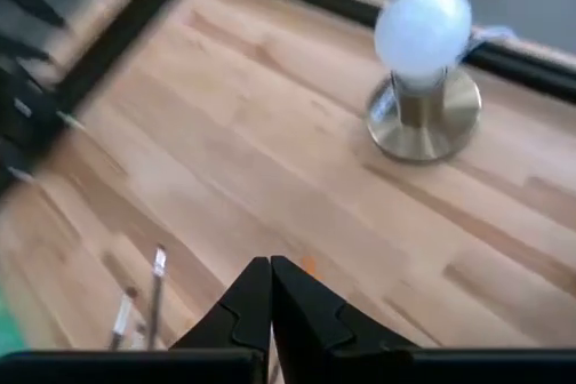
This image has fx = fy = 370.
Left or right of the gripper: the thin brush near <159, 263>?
Left.

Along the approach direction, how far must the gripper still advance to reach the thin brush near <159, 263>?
The thin brush near <159, 263>: 10.6 in.

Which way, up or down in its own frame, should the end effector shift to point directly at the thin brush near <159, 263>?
The gripper should go down.

